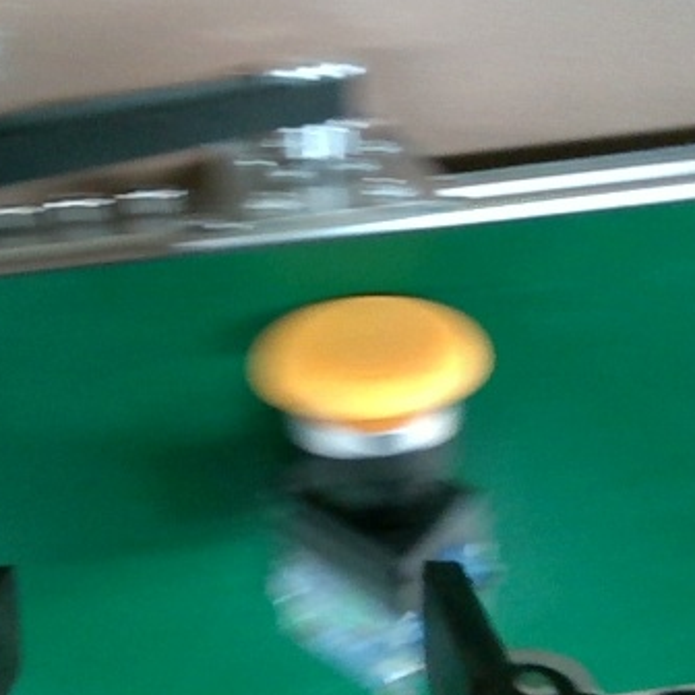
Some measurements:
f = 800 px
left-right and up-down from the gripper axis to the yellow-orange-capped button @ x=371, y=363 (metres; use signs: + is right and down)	[+0.030, -0.047]
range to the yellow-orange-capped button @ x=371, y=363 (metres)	0.161
